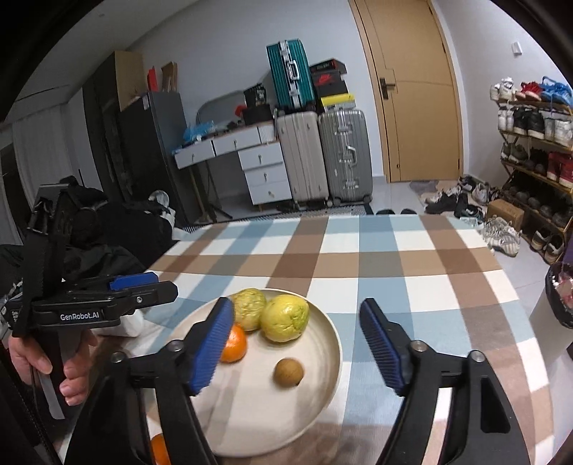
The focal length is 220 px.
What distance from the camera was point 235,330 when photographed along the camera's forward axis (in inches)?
8.36

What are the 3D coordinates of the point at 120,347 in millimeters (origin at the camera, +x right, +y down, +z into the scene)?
(-278, 156, 235)

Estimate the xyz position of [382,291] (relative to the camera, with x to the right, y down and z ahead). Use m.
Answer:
(0.109, 0.056, 0.264)

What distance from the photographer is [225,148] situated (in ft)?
5.227

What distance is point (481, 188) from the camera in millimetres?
1278

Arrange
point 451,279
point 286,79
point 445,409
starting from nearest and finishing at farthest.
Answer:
1. point 445,409
2. point 451,279
3. point 286,79

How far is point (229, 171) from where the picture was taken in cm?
216.9

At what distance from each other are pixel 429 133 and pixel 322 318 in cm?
232.3

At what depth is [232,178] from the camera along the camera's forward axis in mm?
2214

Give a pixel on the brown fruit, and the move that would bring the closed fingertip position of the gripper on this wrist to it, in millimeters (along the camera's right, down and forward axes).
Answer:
(289,372), offset (-8, 70, 39)

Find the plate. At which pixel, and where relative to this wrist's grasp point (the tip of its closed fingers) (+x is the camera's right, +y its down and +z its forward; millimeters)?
[287,411], offset (-10, 106, 24)

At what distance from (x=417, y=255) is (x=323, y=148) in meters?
1.440

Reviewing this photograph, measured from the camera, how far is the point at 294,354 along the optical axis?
0.207 m

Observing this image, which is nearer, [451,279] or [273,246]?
[451,279]

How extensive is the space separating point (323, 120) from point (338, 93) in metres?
0.295

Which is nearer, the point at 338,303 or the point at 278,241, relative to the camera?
the point at 338,303

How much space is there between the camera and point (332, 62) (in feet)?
4.131

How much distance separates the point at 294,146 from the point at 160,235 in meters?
1.192

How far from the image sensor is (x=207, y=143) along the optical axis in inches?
61.84
